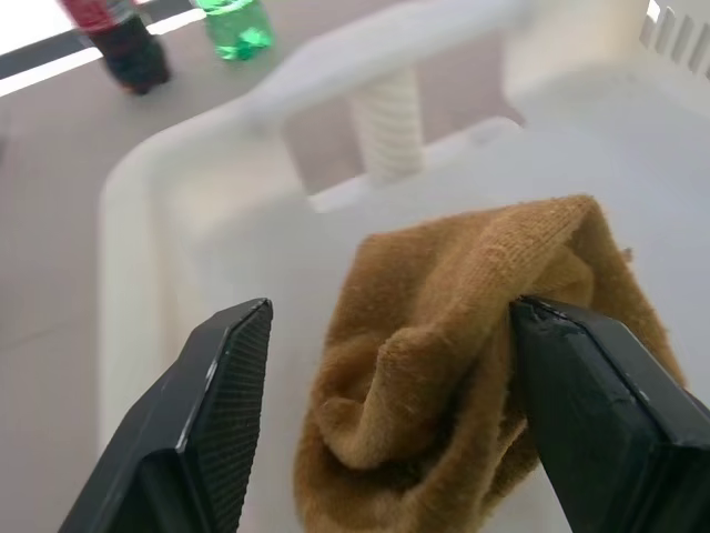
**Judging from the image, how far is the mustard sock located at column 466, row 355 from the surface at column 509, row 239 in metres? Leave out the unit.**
0.025

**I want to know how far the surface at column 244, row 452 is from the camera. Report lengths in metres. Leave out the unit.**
0.076

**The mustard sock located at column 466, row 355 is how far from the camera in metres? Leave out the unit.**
0.082

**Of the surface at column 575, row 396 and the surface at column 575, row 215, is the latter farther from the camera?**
yes

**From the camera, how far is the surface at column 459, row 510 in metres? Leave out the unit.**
0.081

